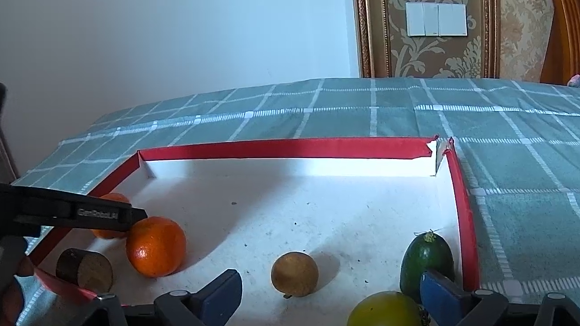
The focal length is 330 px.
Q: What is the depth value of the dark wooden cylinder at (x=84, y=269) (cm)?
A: 17.5 cm
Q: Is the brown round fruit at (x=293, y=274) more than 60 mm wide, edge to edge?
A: no
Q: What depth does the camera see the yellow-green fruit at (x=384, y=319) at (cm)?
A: 13.8 cm
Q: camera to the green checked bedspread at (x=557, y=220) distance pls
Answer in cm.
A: 22.0 cm
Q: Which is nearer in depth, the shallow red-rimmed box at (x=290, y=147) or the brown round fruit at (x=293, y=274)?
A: the brown round fruit
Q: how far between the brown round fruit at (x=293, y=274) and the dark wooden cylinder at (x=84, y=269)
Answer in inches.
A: 5.8 in
